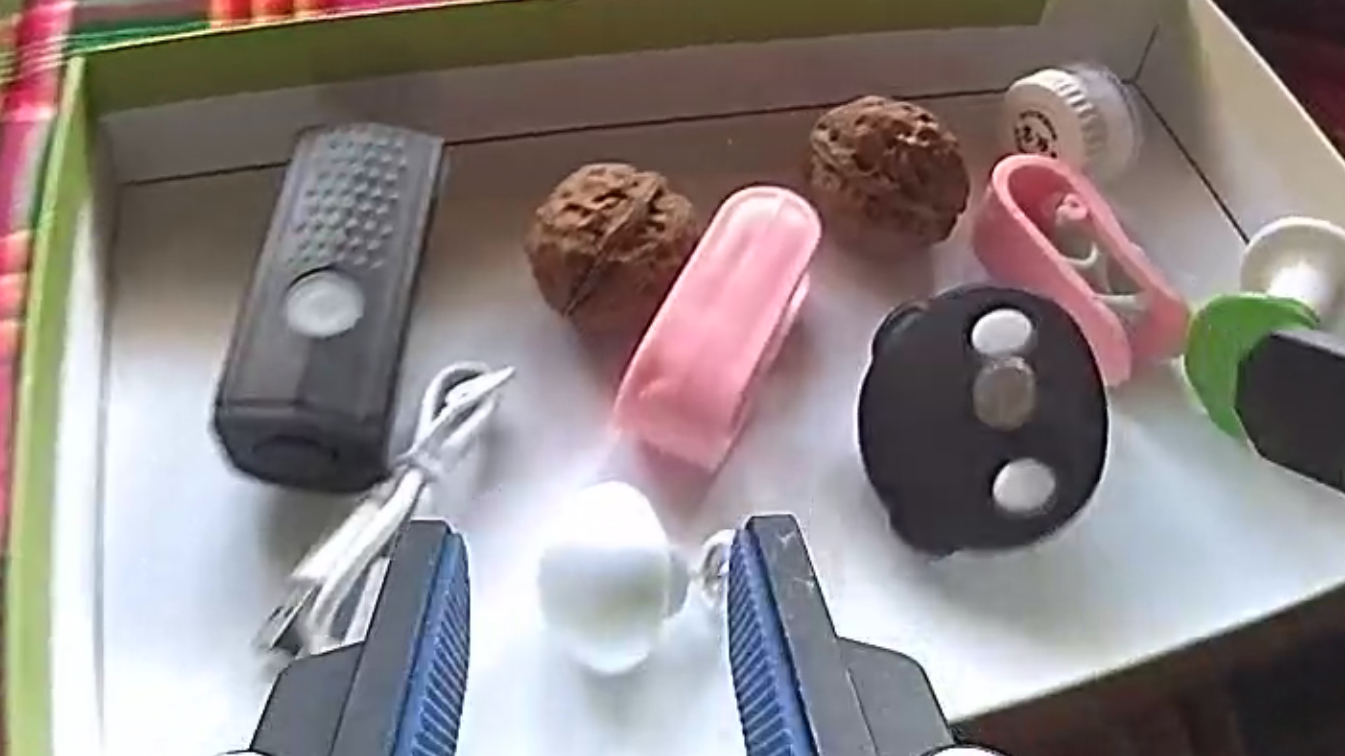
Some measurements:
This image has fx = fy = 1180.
The black remote at pixel (302, 407) would fall on which page of a book spread, left or right, if the image is printed mirrored? -> right
Is it accurate to tell a viewer of this photo that the pink clip at pixel (695, 373) sits on the right side of the black remote at pixel (302, 407)? -> yes
